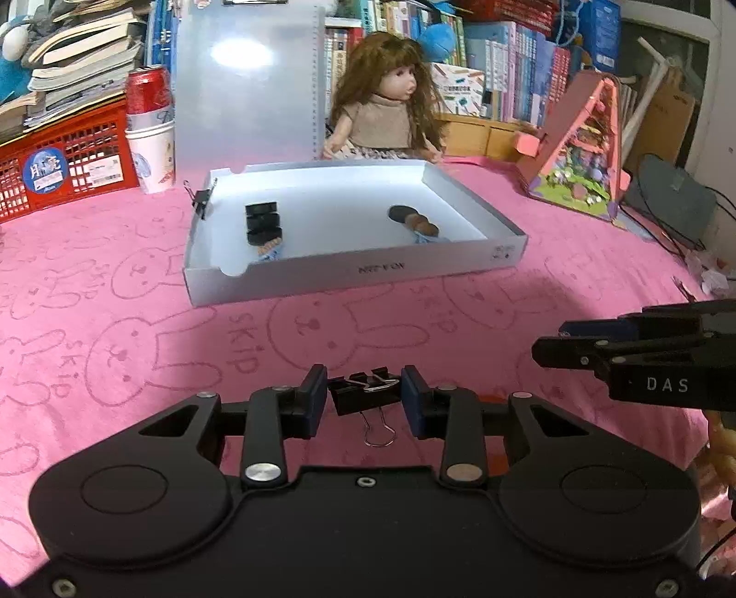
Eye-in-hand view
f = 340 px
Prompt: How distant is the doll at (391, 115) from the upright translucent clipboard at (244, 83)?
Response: 221 mm or so.

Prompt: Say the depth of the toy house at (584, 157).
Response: Looks like 446 mm.

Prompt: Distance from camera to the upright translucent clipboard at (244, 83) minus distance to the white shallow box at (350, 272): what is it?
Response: Around 146 mm deeper.

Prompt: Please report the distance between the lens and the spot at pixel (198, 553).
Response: About 36 mm from the camera.

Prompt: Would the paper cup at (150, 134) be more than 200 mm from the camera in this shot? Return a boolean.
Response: true

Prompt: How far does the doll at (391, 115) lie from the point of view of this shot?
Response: Close to 462 mm.

